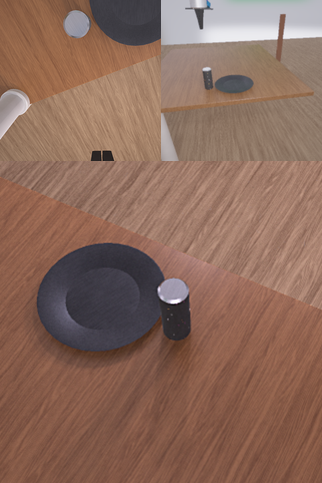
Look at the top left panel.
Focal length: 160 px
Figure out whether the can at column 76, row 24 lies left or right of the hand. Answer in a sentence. Horizontally, the can at column 76, row 24 is offset from the gripper to the left.
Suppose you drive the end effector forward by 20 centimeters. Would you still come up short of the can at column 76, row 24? yes
